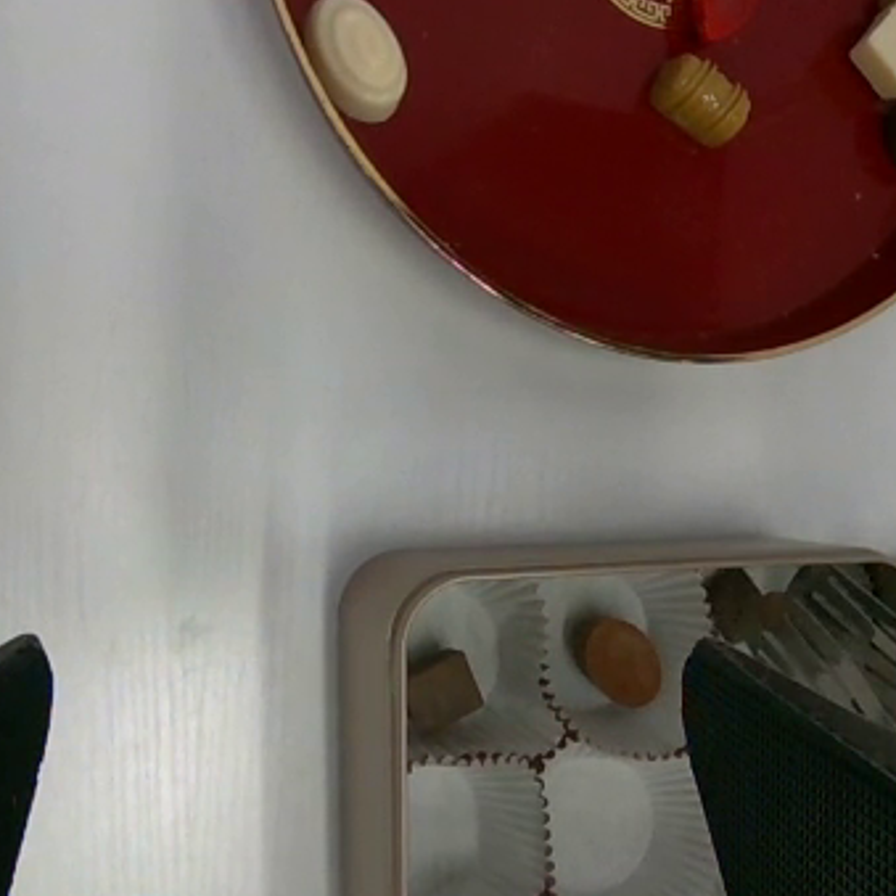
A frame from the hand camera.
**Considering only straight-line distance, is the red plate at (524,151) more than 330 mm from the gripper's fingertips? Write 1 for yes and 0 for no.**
0

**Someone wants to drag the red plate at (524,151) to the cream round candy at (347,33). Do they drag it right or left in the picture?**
left

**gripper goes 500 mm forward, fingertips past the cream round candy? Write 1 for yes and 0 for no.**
1

